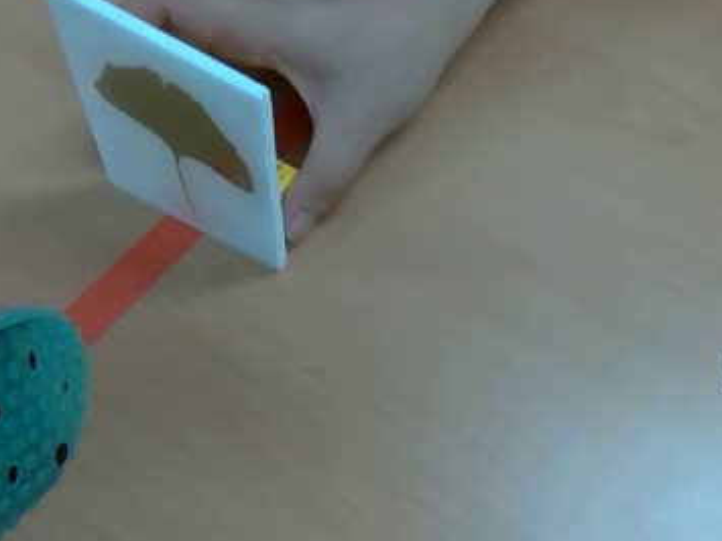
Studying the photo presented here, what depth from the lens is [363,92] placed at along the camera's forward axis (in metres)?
0.340

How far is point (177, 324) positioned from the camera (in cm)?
33.9

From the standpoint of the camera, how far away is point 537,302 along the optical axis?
341mm

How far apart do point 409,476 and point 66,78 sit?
0.259 m

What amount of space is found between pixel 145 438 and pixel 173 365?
32 mm

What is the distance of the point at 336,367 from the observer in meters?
0.326

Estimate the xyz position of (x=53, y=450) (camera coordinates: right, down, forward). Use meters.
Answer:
(-0.040, 0.024, 0.110)

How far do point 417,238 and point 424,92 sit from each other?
0.064m

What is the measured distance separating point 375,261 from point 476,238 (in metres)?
0.047

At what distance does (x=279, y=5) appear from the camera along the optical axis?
1.104 ft

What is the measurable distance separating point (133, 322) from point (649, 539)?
0.223 m

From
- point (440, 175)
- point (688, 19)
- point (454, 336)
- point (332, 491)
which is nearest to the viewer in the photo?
point (332, 491)

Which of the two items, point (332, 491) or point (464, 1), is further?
point (464, 1)

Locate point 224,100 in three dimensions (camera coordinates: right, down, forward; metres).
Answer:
(-0.044, -0.056, 0.280)

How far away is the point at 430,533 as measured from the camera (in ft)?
0.946

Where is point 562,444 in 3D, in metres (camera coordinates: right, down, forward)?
(0.080, 0.069, 0.305)

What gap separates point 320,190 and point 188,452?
119 mm

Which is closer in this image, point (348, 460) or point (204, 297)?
point (348, 460)

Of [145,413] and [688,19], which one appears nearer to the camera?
[145,413]

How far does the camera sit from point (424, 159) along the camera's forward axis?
0.385 metres

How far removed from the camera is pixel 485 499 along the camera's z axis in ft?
0.966

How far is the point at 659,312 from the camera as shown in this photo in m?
0.337

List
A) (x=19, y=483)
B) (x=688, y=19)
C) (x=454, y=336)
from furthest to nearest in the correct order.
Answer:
1. (x=688, y=19)
2. (x=454, y=336)
3. (x=19, y=483)
